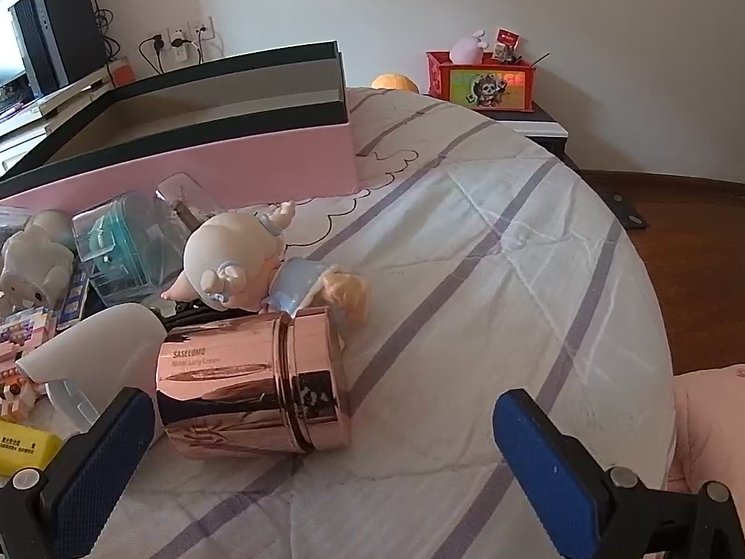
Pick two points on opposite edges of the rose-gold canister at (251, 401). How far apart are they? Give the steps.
True span ≈ 4.0 cm
Opposite edges: (242, 317), (258, 454)
Span in pixels = √((258 - 242)² + (454 - 317)²) = 138 px
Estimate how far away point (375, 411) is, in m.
0.13
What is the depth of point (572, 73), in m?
1.18
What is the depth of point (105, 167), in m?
0.23
